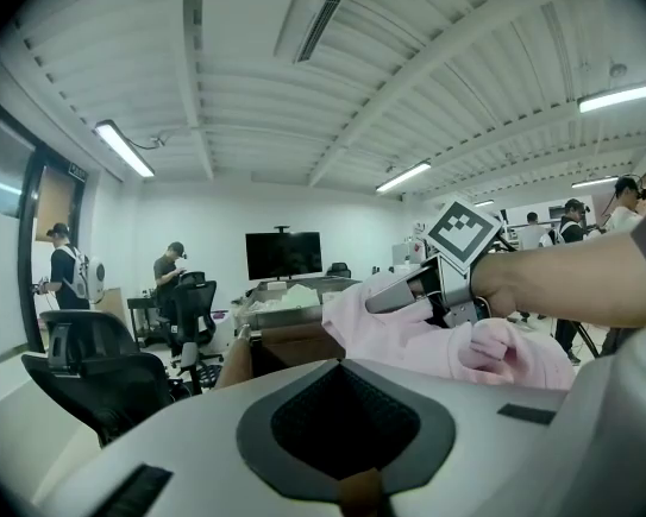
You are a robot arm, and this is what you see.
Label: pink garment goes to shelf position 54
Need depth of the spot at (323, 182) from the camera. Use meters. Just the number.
3.55
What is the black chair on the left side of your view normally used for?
It is normally used for sitting on, such as at a desk.
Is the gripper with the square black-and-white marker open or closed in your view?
Closed on the pink cloth
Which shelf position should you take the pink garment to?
Shelf position 54
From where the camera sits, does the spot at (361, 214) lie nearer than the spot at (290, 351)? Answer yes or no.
No
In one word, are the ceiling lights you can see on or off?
On
